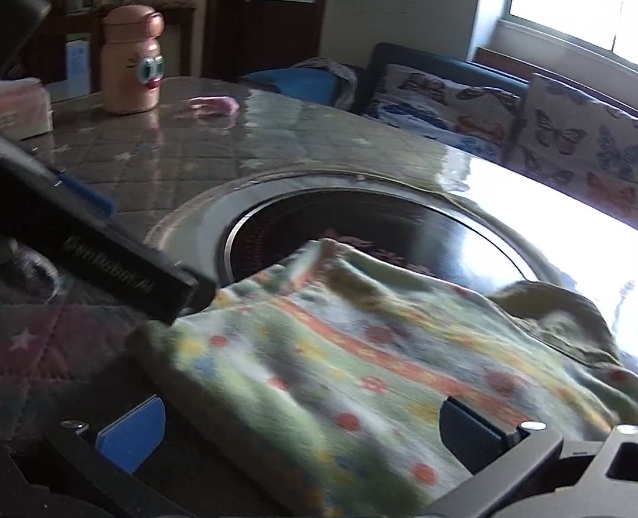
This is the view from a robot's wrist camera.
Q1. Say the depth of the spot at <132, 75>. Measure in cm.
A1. 50.9 cm

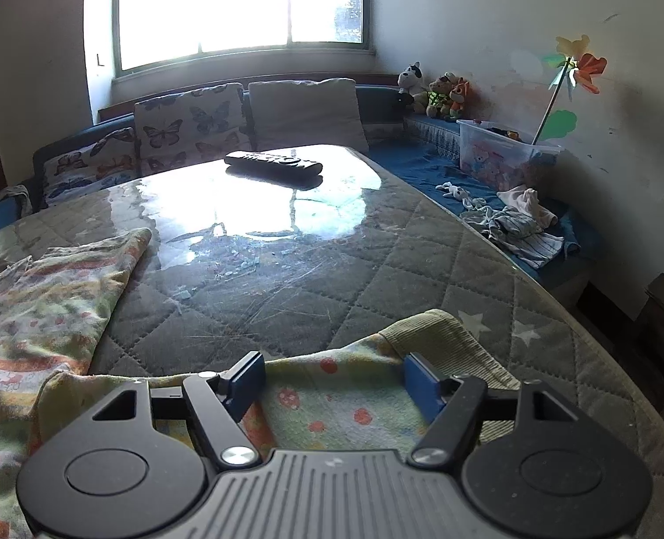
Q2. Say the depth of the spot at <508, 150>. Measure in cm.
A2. 107.5 cm

